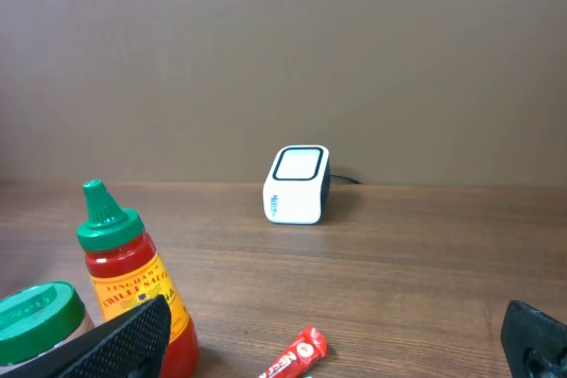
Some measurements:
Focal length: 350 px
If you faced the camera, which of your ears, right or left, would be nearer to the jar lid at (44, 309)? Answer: right
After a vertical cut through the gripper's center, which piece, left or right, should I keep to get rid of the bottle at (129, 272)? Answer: right
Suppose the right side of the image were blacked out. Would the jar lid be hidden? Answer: no
